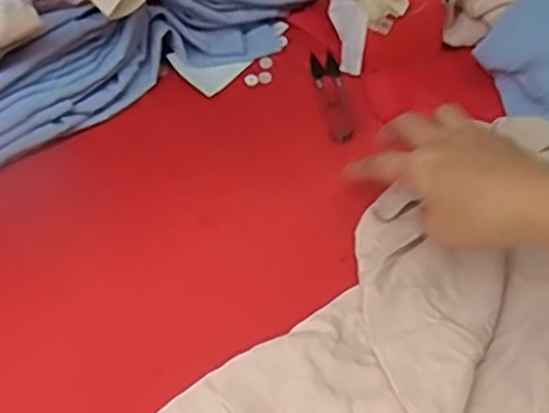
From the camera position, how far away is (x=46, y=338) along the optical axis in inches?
21.99

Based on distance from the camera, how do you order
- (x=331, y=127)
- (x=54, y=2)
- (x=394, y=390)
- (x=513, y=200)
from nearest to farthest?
(x=513, y=200) < (x=394, y=390) < (x=54, y=2) < (x=331, y=127)

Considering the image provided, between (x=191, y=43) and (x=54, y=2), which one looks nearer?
(x=54, y=2)

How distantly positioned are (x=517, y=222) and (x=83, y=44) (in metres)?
0.352

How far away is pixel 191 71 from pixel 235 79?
0.125 ft

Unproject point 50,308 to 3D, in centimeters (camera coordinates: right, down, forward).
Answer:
(-17.1, 7.8, 57.3)

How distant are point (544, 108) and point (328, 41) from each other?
0.192 m

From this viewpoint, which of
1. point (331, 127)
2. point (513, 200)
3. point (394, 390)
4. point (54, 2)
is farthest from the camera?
point (331, 127)

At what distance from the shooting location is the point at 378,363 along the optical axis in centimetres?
44.2

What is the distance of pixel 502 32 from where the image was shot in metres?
0.580

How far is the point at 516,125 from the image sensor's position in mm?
537

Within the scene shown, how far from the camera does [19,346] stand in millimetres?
553

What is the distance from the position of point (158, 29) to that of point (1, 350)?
0.891 feet

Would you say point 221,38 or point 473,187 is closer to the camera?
point 473,187

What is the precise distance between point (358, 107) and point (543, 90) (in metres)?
0.145

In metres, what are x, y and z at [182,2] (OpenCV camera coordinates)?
(-0.072, -0.160, 0.586)

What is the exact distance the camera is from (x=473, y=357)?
0.449 m

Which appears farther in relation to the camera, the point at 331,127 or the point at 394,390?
the point at 331,127

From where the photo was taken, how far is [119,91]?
585mm

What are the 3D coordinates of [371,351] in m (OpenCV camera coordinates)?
(0.060, 0.090, 0.447)

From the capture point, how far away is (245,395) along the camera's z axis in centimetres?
42.8

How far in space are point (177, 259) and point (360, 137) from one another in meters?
0.176

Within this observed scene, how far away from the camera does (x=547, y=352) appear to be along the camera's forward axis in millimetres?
450
